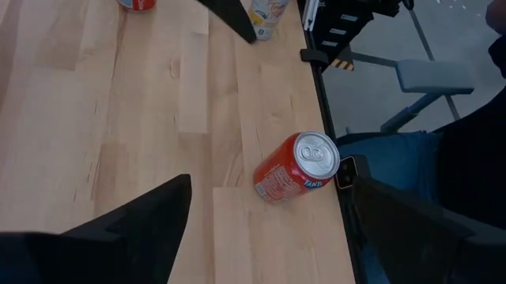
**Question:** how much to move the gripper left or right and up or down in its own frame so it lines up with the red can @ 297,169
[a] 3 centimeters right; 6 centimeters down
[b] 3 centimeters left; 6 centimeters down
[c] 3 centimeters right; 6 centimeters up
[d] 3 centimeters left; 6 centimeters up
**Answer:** a

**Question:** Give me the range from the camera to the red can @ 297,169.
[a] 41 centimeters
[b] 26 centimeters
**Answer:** b

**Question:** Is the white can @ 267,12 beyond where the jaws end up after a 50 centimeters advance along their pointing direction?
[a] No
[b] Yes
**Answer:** a

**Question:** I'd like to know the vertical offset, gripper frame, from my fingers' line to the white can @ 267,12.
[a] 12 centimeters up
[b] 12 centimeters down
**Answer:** a

